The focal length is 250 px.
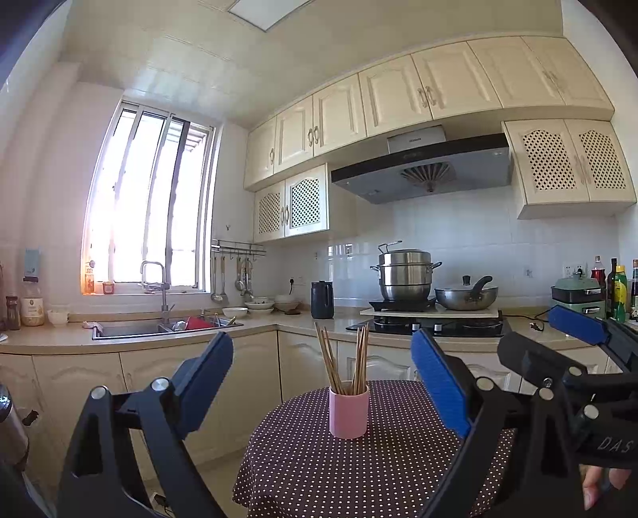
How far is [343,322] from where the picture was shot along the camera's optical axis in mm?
1374

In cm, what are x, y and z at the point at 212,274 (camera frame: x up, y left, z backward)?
(-6.0, 79.8, -167.2)

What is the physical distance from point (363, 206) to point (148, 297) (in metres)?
1.60

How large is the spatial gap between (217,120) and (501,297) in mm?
2502

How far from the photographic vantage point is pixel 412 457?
1.082ft

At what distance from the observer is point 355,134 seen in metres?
1.25

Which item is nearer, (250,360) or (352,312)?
(250,360)

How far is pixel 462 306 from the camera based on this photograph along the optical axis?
0.93 meters

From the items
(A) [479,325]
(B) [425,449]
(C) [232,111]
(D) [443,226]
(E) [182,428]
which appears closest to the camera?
(E) [182,428]

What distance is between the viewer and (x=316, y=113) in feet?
4.72

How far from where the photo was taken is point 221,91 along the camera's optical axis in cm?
137.6

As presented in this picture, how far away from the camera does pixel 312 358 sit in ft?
3.95

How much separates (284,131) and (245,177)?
0.54 m

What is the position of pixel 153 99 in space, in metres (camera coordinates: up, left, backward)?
(1.305, 1.312, -1.238)

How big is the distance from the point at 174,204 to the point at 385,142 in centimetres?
149.2

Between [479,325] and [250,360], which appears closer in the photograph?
[479,325]

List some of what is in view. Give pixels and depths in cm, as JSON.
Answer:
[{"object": "pink cup", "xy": [349, 410], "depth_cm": 42.3}, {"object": "kitchen counter", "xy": [278, 323], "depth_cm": 139.9}, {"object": "wok", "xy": [466, 297], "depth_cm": 90.3}, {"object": "steamer pot", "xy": [405, 274], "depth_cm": 113.6}, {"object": "dark polka-dot cloth", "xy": [359, 469], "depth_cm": 31.6}, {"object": "dark jug", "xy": [322, 299], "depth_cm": 151.5}]

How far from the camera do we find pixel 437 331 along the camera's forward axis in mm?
931
